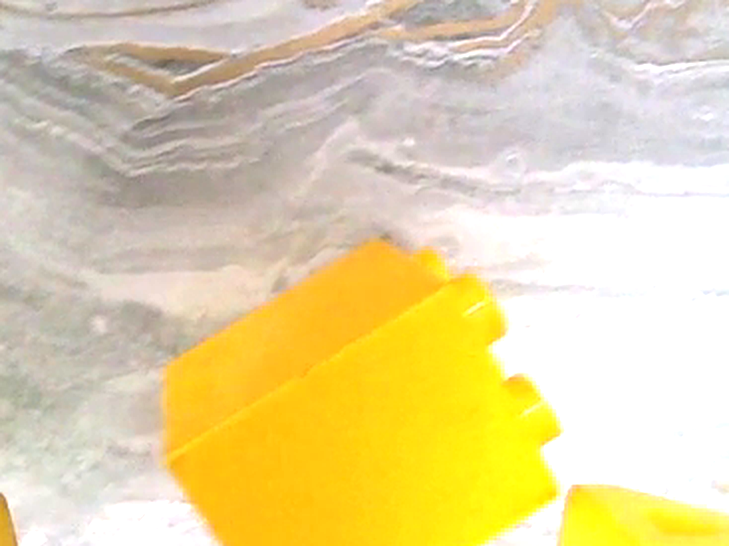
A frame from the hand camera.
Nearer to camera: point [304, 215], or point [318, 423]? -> Point [318, 423] is closer.
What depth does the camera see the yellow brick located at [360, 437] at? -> Maybe 92 mm.
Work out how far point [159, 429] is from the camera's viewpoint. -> Close to 118 mm.
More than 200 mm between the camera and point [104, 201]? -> no
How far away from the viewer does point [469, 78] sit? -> Its depth is about 118 mm.
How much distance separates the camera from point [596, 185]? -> Close to 127 mm.
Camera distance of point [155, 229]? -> Somewhere near 111 mm.
